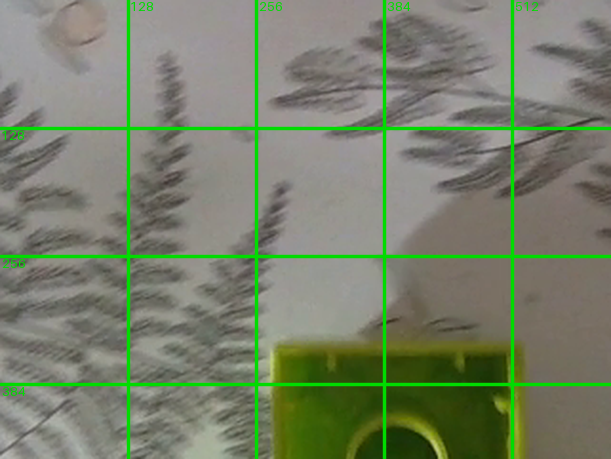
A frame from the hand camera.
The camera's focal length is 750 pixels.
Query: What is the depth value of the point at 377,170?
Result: 0.117m
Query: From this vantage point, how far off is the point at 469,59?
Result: 0.117m
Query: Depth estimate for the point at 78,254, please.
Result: 0.122m
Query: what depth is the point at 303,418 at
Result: 0.099m
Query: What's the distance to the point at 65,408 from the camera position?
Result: 0.120m
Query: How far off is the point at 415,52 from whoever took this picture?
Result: 0.118m
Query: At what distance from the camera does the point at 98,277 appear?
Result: 0.121m
